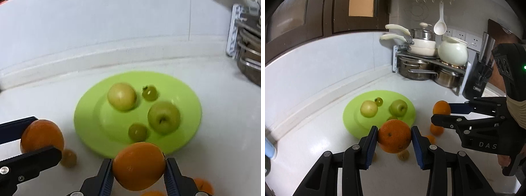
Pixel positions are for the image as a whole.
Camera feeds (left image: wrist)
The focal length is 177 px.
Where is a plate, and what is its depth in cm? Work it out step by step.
Pixel: (188, 95)
Endpoints: (73, 117), (202, 109)
Span in pixels = sqrt((202 - 73)^2 + (117 - 109)^2) = 129 px
Real span: about 22.4 cm
Depth = focal length * real span / span in pixels = 177 * 22.4 / 129 = 30.7 cm
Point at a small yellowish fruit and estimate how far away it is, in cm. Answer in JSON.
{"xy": [69, 158], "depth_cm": 23.5}
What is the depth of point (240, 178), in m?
0.21
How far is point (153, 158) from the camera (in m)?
0.11
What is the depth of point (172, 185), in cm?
9.1
